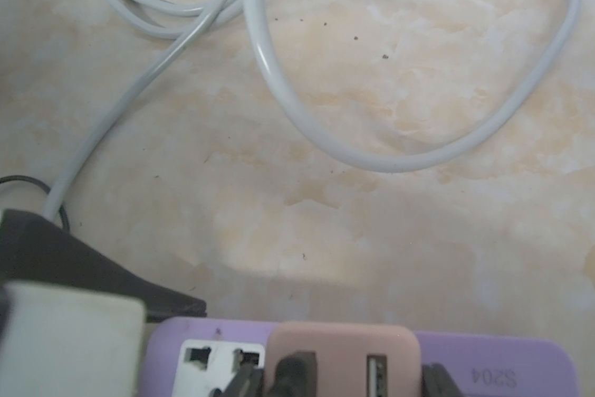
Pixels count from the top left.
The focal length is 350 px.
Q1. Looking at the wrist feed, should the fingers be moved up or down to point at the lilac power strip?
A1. down

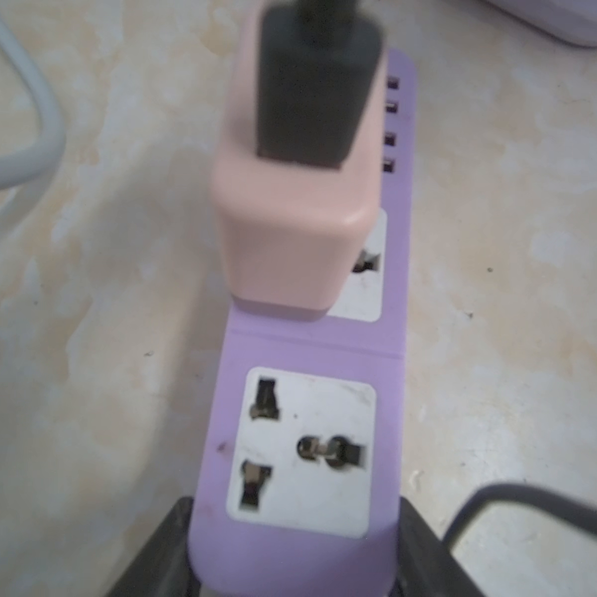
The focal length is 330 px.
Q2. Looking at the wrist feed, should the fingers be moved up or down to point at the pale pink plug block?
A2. up

